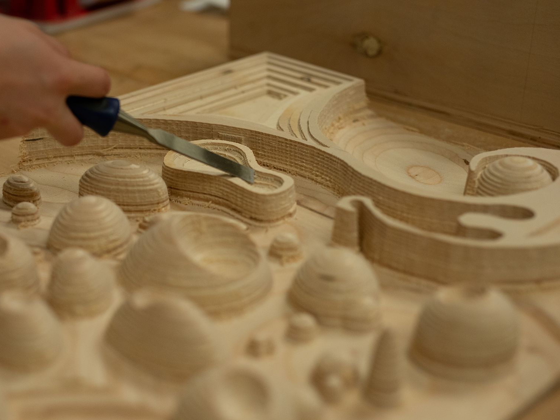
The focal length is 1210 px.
Estimate the camera's range to the carved dome shape at x=199, y=264.
a) 50.7 centimeters
b) 104.4 centimeters
c) 72.7 centimeters
d) 35.3 centimeters
c)
How long is the carved dome shape at x=199, y=264 from one end to the other?
a) 2.0 centimeters
b) 4.2 centimeters
c) 1.0 centimeters
d) 8.6 centimeters
d)
please estimate depth for the chisel
a) 113.9 centimeters
b) 163.3 centimeters
c) 79.5 centimeters
c)
Can you estimate how far the chisel at x=127, y=124 is from the carved dome shape at x=199, y=264?
a) 8.4 centimeters
b) 5.7 centimeters
c) 3.9 centimeters
d) 12.2 centimeters
d)
